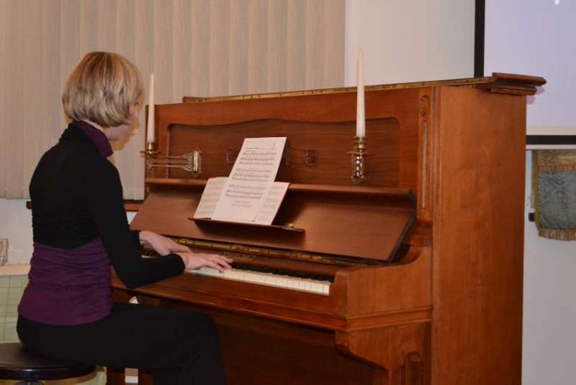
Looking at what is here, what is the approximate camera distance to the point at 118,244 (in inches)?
95.3

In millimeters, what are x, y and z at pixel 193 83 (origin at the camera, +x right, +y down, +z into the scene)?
(-459, -527, 4316)

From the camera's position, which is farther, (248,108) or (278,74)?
(278,74)

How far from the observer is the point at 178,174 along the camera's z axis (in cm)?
344

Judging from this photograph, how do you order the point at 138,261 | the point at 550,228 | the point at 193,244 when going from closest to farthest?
the point at 138,261, the point at 193,244, the point at 550,228

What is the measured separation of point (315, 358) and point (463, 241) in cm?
75

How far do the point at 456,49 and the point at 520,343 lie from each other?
201 centimetres

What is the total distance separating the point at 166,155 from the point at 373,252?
46.5 inches

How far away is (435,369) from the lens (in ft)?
8.41

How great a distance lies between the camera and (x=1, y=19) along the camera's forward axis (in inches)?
160

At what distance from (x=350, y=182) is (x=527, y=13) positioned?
150 centimetres

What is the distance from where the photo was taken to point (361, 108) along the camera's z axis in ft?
8.56

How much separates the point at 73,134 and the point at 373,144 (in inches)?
35.3

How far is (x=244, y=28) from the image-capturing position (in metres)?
4.39

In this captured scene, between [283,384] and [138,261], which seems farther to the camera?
[283,384]

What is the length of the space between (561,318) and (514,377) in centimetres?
126

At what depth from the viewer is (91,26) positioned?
4191 millimetres

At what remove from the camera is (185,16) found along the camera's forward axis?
4305 millimetres

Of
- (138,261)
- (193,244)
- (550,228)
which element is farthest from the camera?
(550,228)

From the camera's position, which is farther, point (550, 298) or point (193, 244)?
point (550, 298)

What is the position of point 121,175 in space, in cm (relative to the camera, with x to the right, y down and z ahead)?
(-79, -8, 423)

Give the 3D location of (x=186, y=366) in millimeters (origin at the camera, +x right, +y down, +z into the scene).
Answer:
(-292, 501, 2576)

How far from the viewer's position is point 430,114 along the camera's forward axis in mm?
2557
